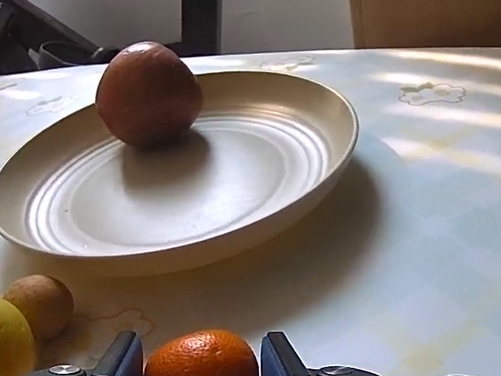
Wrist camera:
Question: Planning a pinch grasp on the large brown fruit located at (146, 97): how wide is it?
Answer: about 60 millimeters

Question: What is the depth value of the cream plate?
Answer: about 308 millimeters

